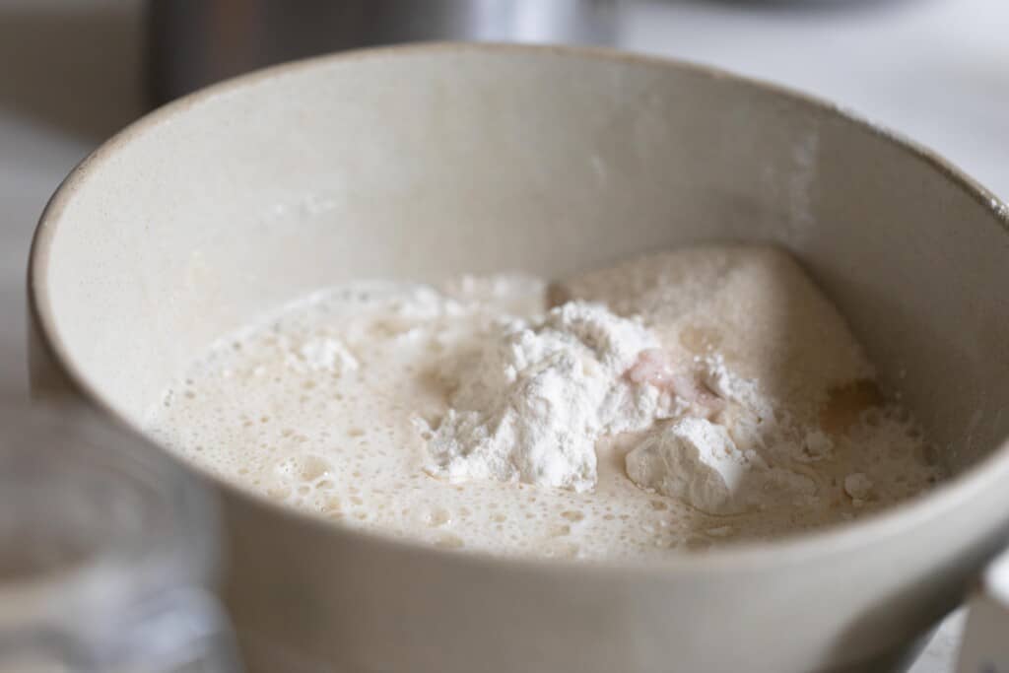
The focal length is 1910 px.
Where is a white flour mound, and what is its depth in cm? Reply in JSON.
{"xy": [545, 398], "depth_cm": 44.3}
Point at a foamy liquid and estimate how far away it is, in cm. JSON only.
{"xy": [371, 452], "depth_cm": 45.0}
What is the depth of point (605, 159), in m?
0.520
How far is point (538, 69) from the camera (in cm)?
51.5
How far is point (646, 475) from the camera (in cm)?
44.1
